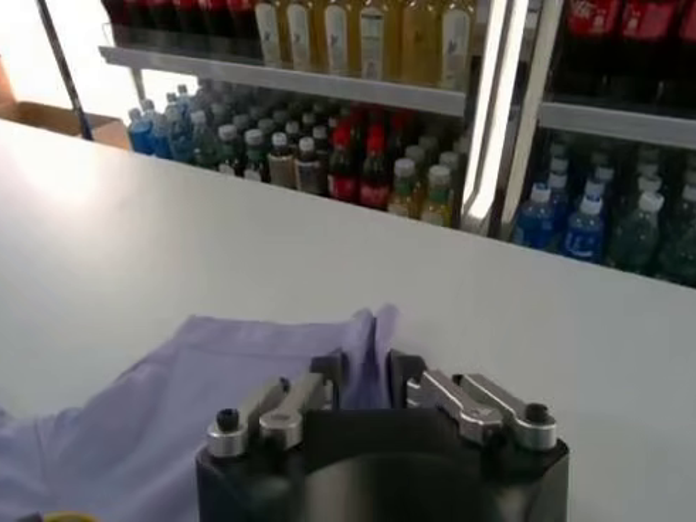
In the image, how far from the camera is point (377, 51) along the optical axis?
76.2cm

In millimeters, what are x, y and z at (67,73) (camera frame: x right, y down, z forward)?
(-663, -443, 1119)

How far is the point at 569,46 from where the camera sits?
67.0cm

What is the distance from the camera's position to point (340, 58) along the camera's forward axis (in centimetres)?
80.5

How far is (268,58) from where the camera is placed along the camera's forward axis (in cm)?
87.7

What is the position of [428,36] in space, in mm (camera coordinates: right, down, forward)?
(124, -345, 722)

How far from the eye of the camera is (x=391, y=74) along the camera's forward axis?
2.544 feet

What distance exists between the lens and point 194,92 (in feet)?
3.519

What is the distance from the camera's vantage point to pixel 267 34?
851mm

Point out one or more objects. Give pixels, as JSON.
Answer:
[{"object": "shirt", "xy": [365, 355]}]

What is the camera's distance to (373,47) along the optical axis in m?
0.761
